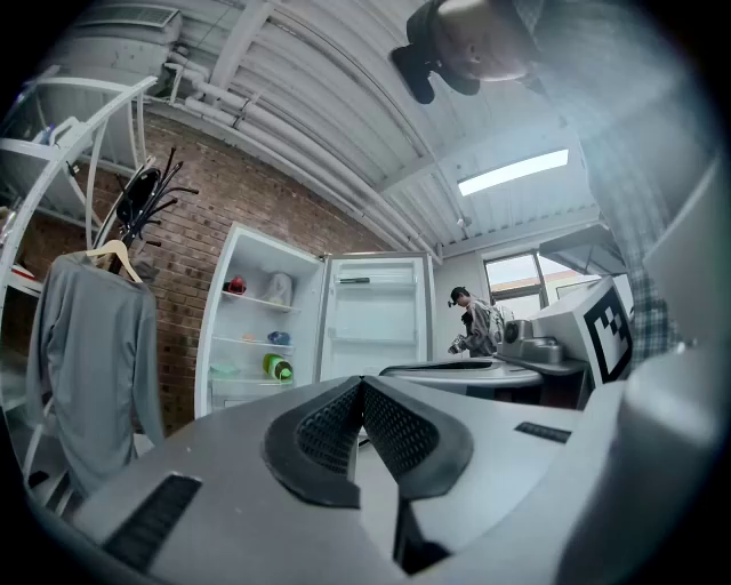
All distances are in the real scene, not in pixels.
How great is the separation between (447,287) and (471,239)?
3.116 feet

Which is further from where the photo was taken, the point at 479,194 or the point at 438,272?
the point at 438,272

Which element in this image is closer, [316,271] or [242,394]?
[242,394]

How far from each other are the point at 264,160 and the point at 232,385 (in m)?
1.760

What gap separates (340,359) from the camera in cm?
67.3

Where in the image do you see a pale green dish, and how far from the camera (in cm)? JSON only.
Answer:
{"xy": [225, 371], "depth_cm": 67.5}

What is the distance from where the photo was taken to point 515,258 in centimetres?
235.5

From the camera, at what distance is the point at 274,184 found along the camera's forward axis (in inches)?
50.74

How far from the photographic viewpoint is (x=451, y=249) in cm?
285.2

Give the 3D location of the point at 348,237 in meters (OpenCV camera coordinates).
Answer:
(-0.152, -0.616, 1.887)

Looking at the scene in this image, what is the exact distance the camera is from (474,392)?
0.074 metres

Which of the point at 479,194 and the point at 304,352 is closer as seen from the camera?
the point at 304,352

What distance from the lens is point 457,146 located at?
1222 mm

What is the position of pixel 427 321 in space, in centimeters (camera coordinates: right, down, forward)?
(25.6, 11.9, 64.5)

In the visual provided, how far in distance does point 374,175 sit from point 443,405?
2220mm

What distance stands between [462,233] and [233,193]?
3127 mm

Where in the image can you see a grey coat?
[91,367]

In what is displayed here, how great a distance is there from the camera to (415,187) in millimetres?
1896

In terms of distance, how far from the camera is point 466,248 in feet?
8.764

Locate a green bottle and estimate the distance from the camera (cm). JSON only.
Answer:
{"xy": [276, 367], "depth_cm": 72.7}
